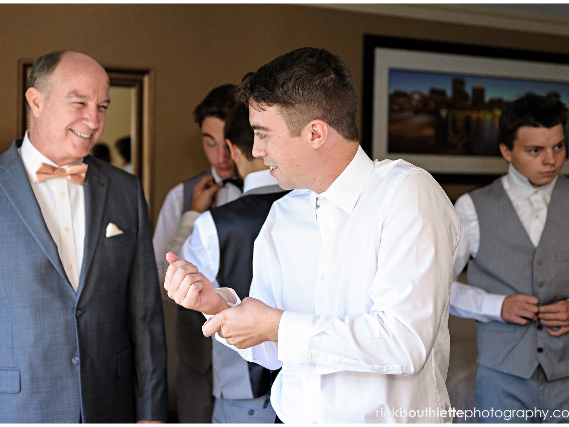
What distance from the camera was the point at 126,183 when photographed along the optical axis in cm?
211

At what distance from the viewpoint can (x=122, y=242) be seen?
198 cm

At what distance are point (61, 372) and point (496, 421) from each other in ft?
5.83

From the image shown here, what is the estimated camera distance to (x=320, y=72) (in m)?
1.35

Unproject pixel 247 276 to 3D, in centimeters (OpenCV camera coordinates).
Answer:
(-14, 23, 206)

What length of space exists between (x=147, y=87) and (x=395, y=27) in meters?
1.92

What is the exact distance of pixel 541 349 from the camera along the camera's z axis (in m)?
2.36

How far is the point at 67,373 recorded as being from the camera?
1820 mm

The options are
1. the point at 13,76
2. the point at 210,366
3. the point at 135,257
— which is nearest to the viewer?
the point at 135,257

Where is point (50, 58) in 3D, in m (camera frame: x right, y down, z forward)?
(-0.82, -0.54, 1.96)

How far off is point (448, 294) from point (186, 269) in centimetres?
61

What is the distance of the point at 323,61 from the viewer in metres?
1.36

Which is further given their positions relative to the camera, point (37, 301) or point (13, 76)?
point (13, 76)

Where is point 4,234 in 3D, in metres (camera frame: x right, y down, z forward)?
(-0.89, 0.07, 1.77)

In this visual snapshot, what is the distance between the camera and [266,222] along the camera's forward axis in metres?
1.58

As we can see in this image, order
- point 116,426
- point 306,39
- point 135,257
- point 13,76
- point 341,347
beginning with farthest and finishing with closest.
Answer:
1. point 306,39
2. point 13,76
3. point 135,257
4. point 116,426
5. point 341,347

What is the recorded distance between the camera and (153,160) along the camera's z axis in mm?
3712

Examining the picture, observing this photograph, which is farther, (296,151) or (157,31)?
(157,31)

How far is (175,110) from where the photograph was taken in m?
3.74

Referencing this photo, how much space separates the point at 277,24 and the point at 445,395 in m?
3.14

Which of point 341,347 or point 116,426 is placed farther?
point 116,426

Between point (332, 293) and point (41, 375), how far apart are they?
103cm

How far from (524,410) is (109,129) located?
9.24ft
